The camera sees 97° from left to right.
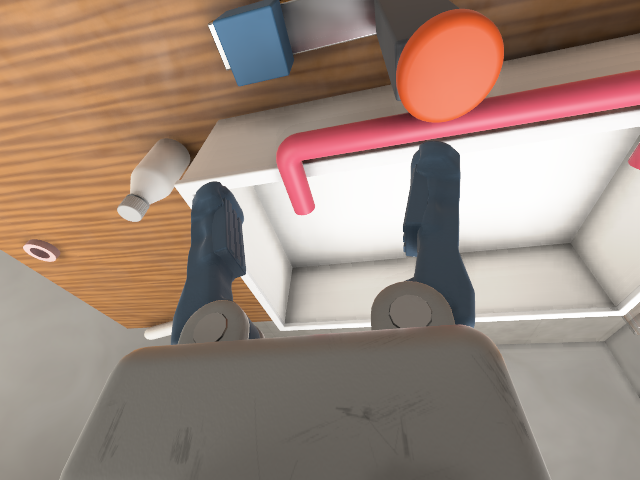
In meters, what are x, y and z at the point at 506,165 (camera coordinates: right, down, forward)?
(0.235, -0.094, 0.359)

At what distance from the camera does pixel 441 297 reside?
0.215 ft

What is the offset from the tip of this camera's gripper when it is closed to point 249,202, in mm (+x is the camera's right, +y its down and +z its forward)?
(-95, -27, 266)

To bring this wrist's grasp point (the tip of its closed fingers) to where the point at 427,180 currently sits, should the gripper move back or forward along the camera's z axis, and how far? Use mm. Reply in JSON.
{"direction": "back", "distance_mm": 26}

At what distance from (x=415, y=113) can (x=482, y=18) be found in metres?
0.041

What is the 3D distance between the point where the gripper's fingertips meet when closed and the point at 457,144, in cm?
14.5

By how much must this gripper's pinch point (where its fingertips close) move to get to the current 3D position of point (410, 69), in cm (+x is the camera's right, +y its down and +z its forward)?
(3.9, -5.0, 0.3)

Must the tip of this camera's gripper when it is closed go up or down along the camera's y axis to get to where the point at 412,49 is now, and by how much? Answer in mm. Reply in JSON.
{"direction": "up", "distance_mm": 56}

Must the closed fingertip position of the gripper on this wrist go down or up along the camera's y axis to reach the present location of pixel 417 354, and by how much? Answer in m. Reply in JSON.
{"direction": "down", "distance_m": 0.042}

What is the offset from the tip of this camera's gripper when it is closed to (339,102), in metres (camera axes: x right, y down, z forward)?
(0.021, -0.121, 0.180)

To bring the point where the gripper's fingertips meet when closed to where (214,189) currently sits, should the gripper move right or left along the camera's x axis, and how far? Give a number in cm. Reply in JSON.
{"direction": "left", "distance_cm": 4.2}

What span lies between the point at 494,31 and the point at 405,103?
0.040 meters

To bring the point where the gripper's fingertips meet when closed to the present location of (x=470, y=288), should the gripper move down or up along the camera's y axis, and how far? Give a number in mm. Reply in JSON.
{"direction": "down", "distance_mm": 35}

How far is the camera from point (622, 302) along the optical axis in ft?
1.202

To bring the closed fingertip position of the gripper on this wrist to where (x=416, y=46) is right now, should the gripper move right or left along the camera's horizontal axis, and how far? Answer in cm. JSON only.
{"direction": "right", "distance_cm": 4.0}

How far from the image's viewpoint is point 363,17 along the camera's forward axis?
25.1cm

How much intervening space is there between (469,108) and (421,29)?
0.136ft

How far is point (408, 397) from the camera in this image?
4.1 cm

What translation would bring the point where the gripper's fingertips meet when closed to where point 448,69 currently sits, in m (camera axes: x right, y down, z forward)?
(0.055, -0.050, 0.002)

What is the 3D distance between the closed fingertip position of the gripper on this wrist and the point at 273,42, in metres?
0.183
